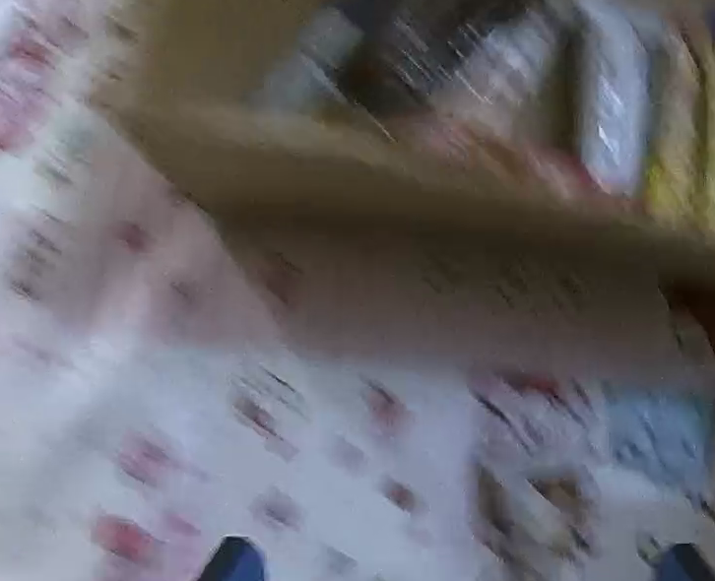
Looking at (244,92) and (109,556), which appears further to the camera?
(244,92)

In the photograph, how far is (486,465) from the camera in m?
0.174

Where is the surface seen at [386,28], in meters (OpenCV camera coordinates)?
(0.006, -0.083, 0.179)

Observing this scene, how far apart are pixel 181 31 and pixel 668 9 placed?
197 mm

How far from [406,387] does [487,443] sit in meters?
0.030

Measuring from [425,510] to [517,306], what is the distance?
7.2 cm

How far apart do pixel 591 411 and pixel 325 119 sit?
125mm

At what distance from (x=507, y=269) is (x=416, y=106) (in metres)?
0.061

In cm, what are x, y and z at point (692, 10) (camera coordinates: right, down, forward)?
(13.4, -12.7, 21.1)

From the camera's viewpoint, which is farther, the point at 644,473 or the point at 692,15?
the point at 692,15

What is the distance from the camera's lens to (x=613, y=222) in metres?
0.115

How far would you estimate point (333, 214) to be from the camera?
0.570 ft

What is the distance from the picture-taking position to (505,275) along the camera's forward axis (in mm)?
196

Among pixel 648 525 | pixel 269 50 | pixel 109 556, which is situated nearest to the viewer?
pixel 109 556

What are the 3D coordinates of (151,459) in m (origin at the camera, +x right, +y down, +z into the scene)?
(-0.060, 0.045, 0.160)

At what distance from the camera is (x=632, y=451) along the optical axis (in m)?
0.182

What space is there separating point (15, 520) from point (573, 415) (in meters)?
0.177

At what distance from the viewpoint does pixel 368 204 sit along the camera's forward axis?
0.149 m

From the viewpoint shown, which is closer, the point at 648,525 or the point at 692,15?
the point at 648,525

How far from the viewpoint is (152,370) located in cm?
16.8

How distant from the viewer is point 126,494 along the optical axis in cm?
15.6

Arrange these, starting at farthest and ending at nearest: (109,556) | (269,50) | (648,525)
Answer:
(269,50), (648,525), (109,556)

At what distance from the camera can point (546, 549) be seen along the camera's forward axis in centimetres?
16.7
